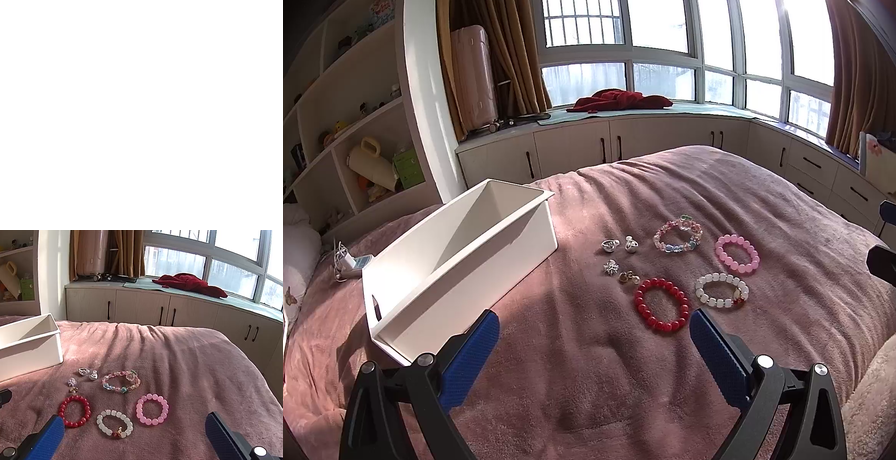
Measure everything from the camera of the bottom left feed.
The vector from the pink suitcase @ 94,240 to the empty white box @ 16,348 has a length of 1093 mm.
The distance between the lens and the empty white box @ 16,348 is 348 mm.
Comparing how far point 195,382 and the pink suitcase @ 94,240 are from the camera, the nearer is point 195,382.
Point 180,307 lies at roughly 1134 mm from the camera.
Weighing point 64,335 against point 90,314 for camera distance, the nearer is point 64,335.
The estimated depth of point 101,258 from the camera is 1217 mm.
